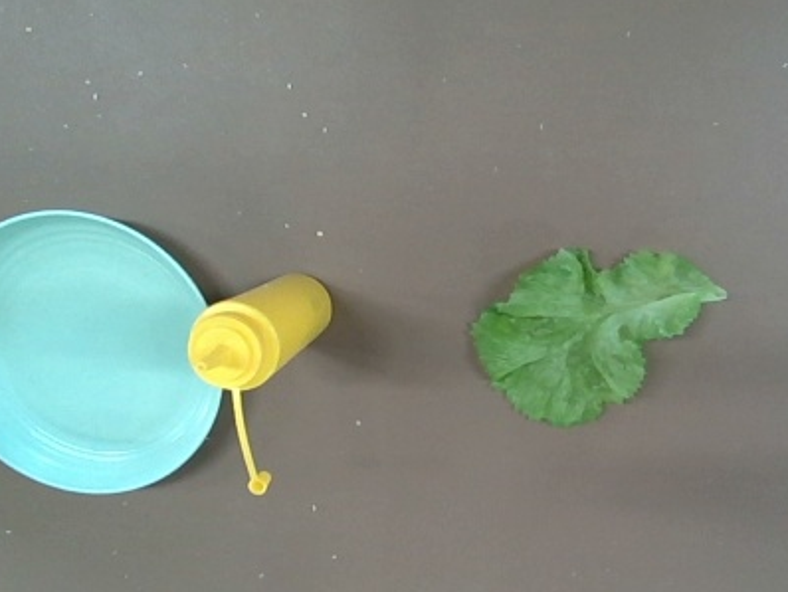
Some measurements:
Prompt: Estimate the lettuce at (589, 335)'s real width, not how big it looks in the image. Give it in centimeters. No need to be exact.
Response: 15 centimeters.

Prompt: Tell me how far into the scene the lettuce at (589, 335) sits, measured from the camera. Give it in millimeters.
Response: 525 millimeters.

